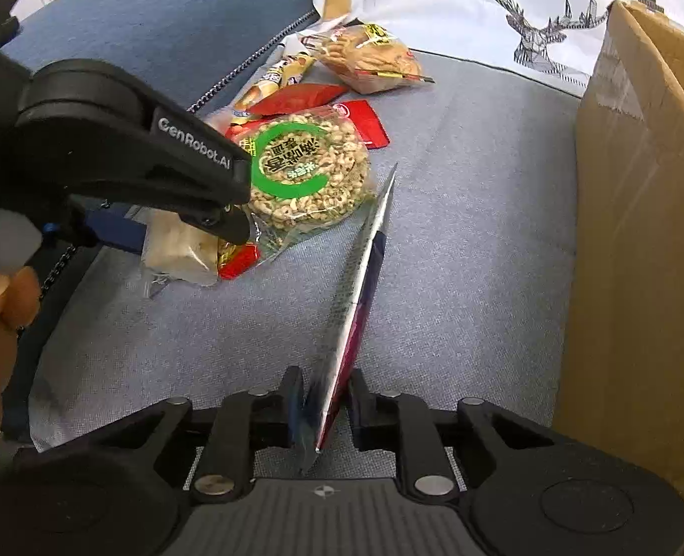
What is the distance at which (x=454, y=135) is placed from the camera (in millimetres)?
262

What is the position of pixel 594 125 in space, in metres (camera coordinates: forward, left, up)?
(0.206, -0.182, 0.110)

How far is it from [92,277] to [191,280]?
7.9 centimetres

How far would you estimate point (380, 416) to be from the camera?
9.3 centimetres

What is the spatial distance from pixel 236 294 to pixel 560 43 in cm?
47.0

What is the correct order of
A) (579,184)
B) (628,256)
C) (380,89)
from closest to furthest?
(628,256), (579,184), (380,89)

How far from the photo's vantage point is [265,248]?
8.09 inches

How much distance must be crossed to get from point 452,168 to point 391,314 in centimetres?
12.0

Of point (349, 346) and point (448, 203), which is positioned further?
point (448, 203)

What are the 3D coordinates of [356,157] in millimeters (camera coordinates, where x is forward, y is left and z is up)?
(215, -9, 71)

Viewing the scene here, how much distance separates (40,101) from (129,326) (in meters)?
0.157

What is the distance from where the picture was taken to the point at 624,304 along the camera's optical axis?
111 millimetres

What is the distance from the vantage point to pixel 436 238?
0.214 m

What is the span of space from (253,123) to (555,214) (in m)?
0.231

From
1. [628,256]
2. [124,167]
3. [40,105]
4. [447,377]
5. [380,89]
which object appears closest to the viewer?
[40,105]

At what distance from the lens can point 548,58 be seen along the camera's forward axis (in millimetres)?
337

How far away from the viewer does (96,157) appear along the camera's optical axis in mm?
79

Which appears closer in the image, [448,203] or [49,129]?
[49,129]

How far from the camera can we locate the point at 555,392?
0.161 meters

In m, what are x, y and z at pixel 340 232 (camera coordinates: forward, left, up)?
(0.217, 0.001, 0.027)

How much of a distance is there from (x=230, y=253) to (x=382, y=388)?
10.9 cm

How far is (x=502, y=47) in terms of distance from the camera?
1.139 ft

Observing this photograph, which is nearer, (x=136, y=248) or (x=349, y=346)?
(x=349, y=346)
